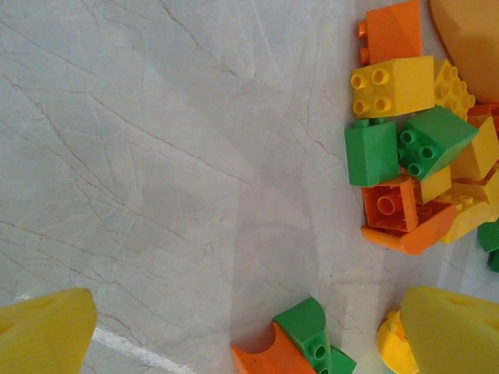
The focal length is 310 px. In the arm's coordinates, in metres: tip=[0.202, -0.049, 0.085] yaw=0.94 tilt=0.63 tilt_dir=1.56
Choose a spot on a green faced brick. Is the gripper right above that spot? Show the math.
Green faced brick: at (302, 322)
Spot straight below the gripper: (173, 245)
Error right in the picture: about 0.071 m
Error up in the picture: about -0.055 m
Picture right, in the arm's axes = (cos(yaw), sin(yaw)) = (cos(0.94), sin(0.94)) = (0.590, 0.808)
Picture up, in the arm's axes = (-sin(yaw), cos(yaw)) = (-0.808, 0.590)
Move = error right * picture right + error up * picture up = 0.071 * (0.590, 0.808) + (-0.055) * (-0.808, 0.590) = (0.086, 0.025) m
Target = tip + move = (0.202, -0.049) + (0.086, 0.025) = (0.288, -0.024) m
Distance to move = sqrt(0.086^2 + 0.025^2) = 0.090 m
Lined up (within 0.02 m)? 0.090 >= 0.02, so no
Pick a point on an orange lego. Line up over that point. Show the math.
Orange lego: at (391, 29)
Spot straight below the gripper: (173, 245)
Error right in the picture: about 0.127 m
Error up in the picture: about 0.119 m
Picture right, in the arm's axes = (cos(yaw), sin(yaw)) = (cos(0.94), sin(0.94)) = (0.590, 0.808)
Picture up, in the arm's axes = (-sin(yaw), cos(yaw)) = (-0.808, 0.590)
Move = error right * picture right + error up * picture up = 0.127 * (0.590, 0.808) + 0.119 * (-0.808, 0.590) = (-0.021, 0.173) m
Target = tip + move = (0.202, -0.049) + (-0.021, 0.173) = (0.181, 0.124) m
Distance to move = sqrt((-0.021)^2 + 0.173^2) = 0.174 m
Lined up already (within 0.02 m)? 0.174 >= 0.02, so no
